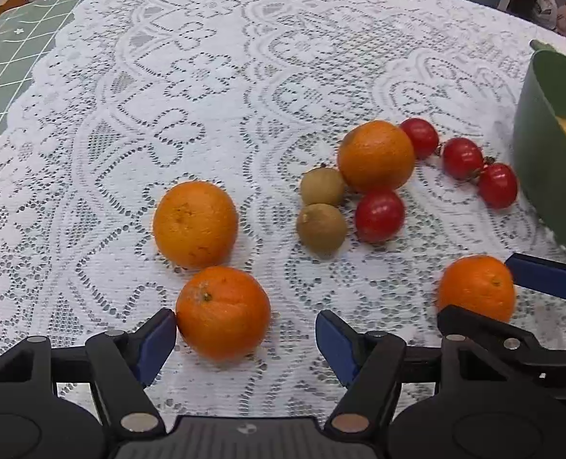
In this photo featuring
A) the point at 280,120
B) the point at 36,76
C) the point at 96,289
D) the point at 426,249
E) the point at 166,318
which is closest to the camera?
the point at 166,318

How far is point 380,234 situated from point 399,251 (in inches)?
0.94

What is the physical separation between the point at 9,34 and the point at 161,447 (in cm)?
54.4

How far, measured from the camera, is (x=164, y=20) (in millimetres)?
326

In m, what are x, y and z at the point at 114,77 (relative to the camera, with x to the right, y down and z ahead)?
(-0.147, -0.137, 0.274)

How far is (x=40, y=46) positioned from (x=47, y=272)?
30.5 cm

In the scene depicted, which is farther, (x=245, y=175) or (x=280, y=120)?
(x=280, y=120)

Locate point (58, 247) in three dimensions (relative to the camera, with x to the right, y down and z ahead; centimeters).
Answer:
(-14.0, 1.1, 19.3)

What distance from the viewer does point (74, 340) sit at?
0.168 metres

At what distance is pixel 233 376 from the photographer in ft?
0.555

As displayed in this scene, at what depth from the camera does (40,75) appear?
0.911 feet

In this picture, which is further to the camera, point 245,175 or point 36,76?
point 36,76

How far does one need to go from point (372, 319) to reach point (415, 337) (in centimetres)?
2.7

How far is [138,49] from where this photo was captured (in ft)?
0.971

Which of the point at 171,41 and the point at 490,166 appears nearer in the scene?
the point at 490,166

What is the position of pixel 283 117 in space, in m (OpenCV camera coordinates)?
(0.001, -0.082, 0.256)

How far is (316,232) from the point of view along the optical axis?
0.191 metres

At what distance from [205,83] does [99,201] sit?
0.430ft

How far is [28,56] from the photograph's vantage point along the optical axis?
0.298 meters

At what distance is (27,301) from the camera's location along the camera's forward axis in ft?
0.573

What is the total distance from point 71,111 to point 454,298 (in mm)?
308

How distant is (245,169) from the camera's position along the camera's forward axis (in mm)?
232

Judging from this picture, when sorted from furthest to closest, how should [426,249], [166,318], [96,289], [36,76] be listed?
[36,76], [426,249], [96,289], [166,318]
